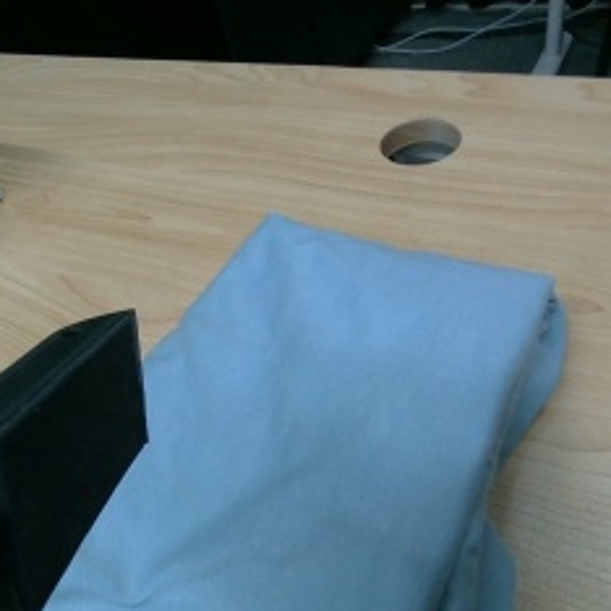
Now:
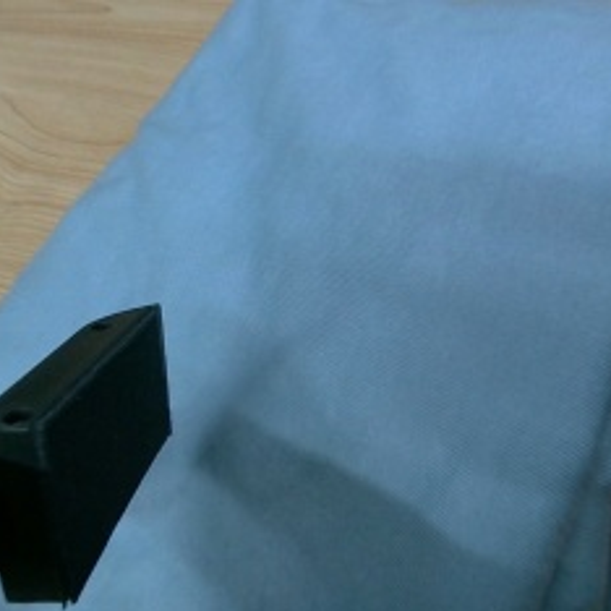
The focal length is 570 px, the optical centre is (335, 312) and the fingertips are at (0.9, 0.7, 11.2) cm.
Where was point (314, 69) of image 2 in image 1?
[310, 293]
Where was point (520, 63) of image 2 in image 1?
[433, 306]
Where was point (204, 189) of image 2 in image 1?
[236, 367]
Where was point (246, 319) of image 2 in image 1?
[267, 453]
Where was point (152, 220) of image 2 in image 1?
[199, 385]
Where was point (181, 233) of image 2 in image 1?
[221, 396]
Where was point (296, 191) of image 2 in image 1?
[300, 375]
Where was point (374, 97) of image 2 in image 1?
[348, 318]
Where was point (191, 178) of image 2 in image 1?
[227, 359]
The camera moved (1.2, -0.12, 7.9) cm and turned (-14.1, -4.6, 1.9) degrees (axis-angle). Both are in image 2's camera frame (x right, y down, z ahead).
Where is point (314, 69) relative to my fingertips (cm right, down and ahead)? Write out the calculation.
In image 1: (310, 293)
Lens distortion: small
With the camera's turn undone = (310, 293) rotated by (14.1, 4.6, -1.9) degrees = (353, 149)
Shift in y = 149 - 69 = 80 px
Pixels from centre = 149 - 312 = -163 px
Depth = (focal length * move down - pixels from centre * move ahead) / shift = (570 * (-0.12) - (-163) * 7.9) / 80 = (-68.4 - (-1287.7)) / 80 = 1219.3 / 80 = 15.2 cm
Right of the camera = (x - centre x) * depth / focal length = (314 - 335) * 15.2 / 570 = -0.6 cm
Down from the camera = (y - centre y) * depth / focal length = (69 - 312) * 15.2 / 570 = -6.5 cm
Offset = (right, down, depth) - fingertips = (-0.6, -6.5, 15.2) - (0.9, 0.7, 11.2) = (-1.5, -7.2, 4.0) cm
Would closing now pinch that exact spot? no
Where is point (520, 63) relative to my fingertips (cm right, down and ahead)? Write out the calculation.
In image 1: (433, 306)
Lens distortion: small
With the camera's turn undone = (433, 306) rotated by (14.1, 4.6, -1.9) degrees = (483, 157)
Shift in y = 157 - 63 = 94 px
Pixels from centre = 157 - 312 = -155 px
Depth = (focal length * move down - pixels from centre * move ahead) / shift = (570 * (-0.12) - (-155) * 7.9) / 94 = (-68.4 - (-1224.5)) / 94 = 1156.1 / 94 = 12.3 cm
Right of the camera = (x - centre x) * depth / focal length = (520 - 335) * 12.3 / 570 = 4.0 cm
Down from the camera = (y - centre y) * depth / focal length = (63 - 312) * 12.3 / 570 = -5.4 cm
Offset = (right, down, depth) - fingertips = (4.0, -5.4, 12.3) - (0.9, 0.7, 11.2) = (3.1, -6.1, 1.1) cm
Would closing now pinch that exact spot? no
